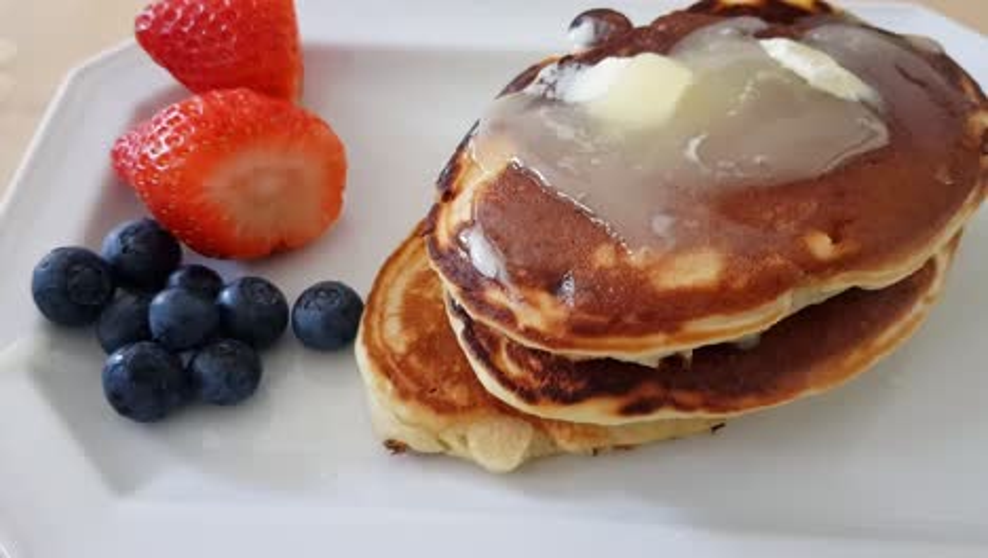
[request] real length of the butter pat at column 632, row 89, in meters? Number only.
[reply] 0.022
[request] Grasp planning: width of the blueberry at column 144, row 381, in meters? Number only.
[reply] 0.015
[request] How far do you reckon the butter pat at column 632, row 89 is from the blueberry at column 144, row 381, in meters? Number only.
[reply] 0.097
